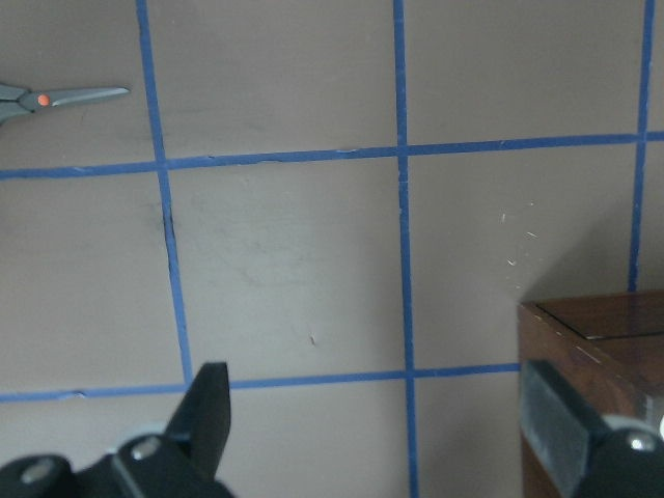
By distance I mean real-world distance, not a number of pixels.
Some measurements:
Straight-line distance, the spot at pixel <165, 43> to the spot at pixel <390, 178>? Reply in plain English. Straight line: 0.251 meters.
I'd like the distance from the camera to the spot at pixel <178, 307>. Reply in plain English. 0.490 meters.
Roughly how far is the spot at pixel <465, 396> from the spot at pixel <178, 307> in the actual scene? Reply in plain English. Looks like 0.315 meters.
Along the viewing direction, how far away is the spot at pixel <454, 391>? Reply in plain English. It's about 0.511 meters away.
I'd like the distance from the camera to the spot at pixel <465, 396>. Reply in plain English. 0.512 meters from the camera.
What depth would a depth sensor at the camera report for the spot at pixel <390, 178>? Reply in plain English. About 0.478 meters from the camera.
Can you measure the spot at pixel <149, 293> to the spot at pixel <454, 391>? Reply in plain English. Roughly 0.334 meters in a straight line.
